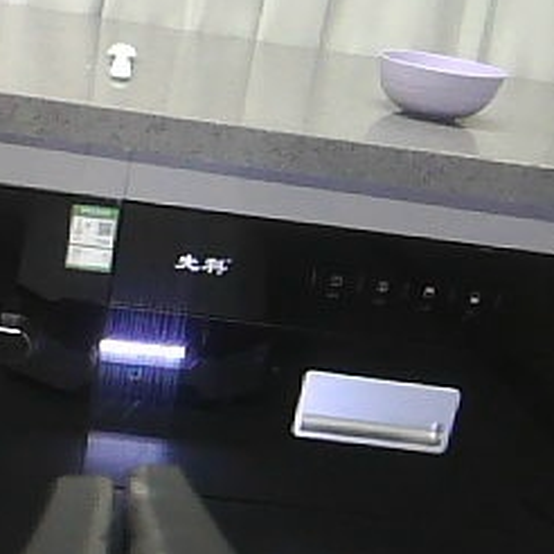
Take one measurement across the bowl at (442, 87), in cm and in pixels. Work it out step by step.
Real size ≈ 11.5 cm
Opposite edges: (380, 77), (494, 96)
Apparent size = √((494 − 380)² + (96 − 77)²) = 116 px
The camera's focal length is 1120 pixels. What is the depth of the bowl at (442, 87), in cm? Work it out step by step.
Distance = focal length × real size / apparent size = 1120 × 11.5 / 116 = 111.0 cm
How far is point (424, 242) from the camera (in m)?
1.087
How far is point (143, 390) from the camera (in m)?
1.129
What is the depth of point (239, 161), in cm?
103.4
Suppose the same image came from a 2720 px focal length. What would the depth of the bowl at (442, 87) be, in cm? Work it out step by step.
Distance = focal length × real size / apparent size = 2720 × 11.5 / 116 = 269.7 cm
